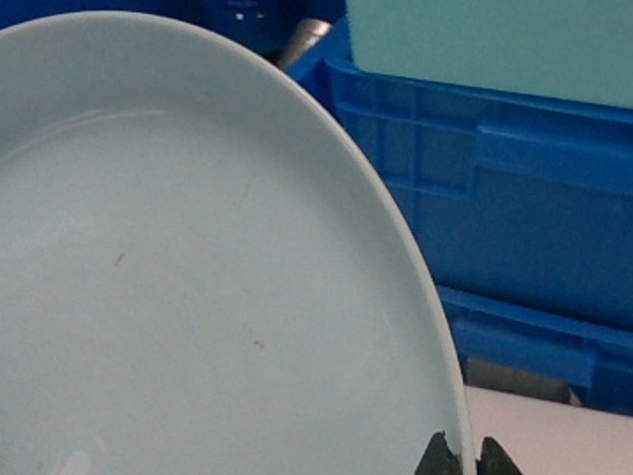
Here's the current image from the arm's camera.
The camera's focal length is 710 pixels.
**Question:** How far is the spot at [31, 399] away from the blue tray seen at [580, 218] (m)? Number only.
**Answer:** 0.367

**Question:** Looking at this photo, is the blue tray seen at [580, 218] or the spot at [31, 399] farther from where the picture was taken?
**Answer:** blue tray seen at [580, 218]

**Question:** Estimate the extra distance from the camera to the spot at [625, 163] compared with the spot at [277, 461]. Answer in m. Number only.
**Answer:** 0.274

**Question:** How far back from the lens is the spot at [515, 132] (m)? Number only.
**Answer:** 0.416

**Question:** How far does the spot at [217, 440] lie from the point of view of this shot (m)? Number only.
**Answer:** 0.126

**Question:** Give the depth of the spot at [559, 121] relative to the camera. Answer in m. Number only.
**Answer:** 0.407

